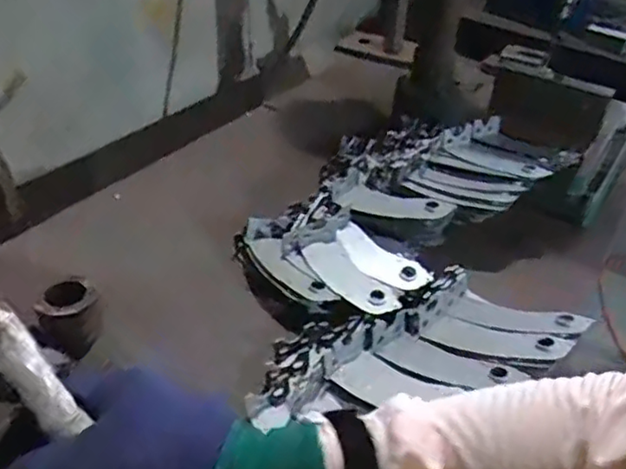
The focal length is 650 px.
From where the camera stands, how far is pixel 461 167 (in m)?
1.051

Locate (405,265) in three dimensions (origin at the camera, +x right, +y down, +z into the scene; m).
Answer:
(0.133, 0.044, 0.923)

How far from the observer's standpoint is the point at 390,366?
777 millimetres

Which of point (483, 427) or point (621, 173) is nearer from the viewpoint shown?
point (483, 427)

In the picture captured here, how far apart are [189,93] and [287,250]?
1.080 metres

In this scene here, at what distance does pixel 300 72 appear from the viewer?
6.407ft

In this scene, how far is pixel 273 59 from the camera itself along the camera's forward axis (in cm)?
190.4

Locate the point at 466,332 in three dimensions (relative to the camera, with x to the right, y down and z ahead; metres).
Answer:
(0.197, 0.126, 0.821)

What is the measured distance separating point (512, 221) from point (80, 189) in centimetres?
109.2

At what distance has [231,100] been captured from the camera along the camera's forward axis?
1940 millimetres

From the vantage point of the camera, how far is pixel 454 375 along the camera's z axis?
749 mm

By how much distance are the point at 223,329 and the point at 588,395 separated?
660 millimetres

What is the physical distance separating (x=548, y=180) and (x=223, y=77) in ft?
3.723

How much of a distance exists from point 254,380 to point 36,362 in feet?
1.792

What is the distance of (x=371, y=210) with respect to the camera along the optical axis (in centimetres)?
99.0

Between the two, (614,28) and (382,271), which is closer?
(382,271)

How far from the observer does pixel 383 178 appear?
1057 millimetres

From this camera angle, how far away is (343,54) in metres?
1.732

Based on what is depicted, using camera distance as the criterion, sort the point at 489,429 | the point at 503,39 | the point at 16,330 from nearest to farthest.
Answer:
the point at 16,330 < the point at 489,429 < the point at 503,39

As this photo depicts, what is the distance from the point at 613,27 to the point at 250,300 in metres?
1.436

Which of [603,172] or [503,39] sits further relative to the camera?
[503,39]

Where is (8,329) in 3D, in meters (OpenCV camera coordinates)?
(-0.144, 0.045, 0.314)

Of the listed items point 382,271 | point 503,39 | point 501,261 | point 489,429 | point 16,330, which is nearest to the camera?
point 16,330
